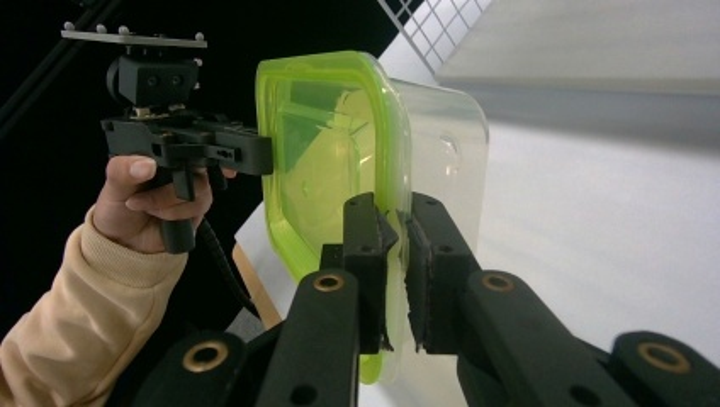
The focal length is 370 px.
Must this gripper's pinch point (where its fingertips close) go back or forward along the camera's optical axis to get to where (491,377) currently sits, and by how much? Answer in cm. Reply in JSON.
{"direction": "back", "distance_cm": 5.0}

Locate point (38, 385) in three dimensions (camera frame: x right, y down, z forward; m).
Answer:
(-0.296, 0.169, 0.339)

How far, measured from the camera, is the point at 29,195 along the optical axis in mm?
981

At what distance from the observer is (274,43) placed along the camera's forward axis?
3.478ft

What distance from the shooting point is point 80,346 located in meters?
0.330

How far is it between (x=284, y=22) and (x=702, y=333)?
1116 millimetres

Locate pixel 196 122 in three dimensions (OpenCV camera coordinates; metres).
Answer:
(-0.117, -0.058, 0.264)

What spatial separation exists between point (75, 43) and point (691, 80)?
117.1cm

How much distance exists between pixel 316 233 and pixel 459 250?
14.8cm

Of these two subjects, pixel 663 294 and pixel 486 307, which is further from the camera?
pixel 663 294

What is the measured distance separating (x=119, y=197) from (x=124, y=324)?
0.453 feet

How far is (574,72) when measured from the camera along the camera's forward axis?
0.283 meters

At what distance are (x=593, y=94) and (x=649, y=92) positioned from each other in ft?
0.115

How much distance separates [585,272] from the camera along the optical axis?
21.2 centimetres

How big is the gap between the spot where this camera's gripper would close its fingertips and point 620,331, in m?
0.156

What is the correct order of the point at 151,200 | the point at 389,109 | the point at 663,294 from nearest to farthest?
1. the point at 389,109
2. the point at 663,294
3. the point at 151,200

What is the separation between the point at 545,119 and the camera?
28.5 centimetres

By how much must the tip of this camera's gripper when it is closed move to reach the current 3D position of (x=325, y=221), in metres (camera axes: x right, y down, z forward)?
(-0.028, 0.004, 0.095)

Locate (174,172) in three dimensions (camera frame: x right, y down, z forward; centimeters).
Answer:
(-12.8, -2.1, 25.3)

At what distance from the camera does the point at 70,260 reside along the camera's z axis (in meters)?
0.306

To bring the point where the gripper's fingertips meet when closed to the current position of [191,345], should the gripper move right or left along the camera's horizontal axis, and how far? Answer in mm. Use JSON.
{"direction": "left", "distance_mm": 35}

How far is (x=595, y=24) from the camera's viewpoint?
29.2cm

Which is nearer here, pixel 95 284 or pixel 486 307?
pixel 486 307

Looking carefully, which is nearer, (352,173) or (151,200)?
(352,173)

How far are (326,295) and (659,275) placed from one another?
20.2 centimetres

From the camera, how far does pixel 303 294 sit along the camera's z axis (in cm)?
6.7

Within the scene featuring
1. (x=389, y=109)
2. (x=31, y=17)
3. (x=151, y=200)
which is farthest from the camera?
(x=31, y=17)
